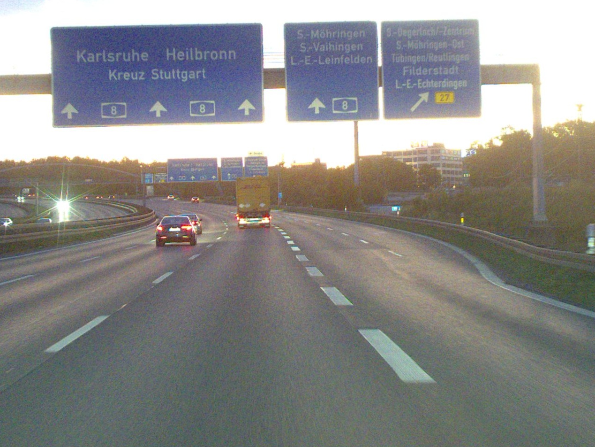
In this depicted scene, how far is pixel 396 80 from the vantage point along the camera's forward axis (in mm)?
68653

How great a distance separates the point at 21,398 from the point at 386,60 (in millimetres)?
56015

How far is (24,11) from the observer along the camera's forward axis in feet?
222

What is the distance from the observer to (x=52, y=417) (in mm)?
12407

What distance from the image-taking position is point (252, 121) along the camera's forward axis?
225 ft

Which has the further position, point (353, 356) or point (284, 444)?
point (353, 356)

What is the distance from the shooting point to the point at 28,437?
11233 mm

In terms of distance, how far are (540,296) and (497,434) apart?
18.3 metres

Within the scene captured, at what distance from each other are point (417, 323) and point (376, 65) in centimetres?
4664

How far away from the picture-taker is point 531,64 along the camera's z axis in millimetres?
69146

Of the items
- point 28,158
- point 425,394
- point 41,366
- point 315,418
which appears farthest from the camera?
point 28,158

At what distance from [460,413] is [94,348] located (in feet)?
23.4

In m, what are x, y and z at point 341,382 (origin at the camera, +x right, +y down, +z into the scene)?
(0.40, 1.46, 14.87)

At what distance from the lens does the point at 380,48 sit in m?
68.6

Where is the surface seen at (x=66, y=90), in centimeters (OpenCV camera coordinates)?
(-978, -557, 6789)

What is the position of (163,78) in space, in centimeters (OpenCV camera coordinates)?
(-571, -614, 6838)

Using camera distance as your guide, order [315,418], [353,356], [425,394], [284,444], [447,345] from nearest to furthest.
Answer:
[284,444]
[315,418]
[425,394]
[353,356]
[447,345]

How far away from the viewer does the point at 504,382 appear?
48.5 ft

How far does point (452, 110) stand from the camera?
68.6m

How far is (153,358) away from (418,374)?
3.15 meters

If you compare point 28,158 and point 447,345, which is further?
point 28,158

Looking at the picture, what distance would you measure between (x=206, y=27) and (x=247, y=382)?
179 ft

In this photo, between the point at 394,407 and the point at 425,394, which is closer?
the point at 394,407
